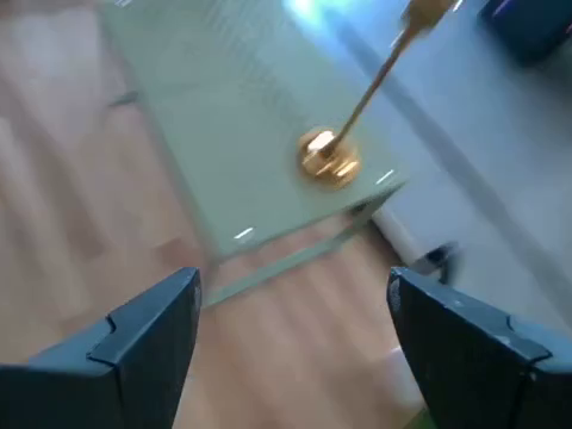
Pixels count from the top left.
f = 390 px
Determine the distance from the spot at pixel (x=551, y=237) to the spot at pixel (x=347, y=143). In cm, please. 192.2 cm
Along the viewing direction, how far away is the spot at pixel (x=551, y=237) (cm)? 190.2 cm
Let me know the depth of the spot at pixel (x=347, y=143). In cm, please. 41.4 cm
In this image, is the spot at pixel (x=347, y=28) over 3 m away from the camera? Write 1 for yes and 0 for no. 0
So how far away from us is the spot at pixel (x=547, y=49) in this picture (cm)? 224.6 cm
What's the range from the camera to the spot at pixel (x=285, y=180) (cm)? 37.5 cm
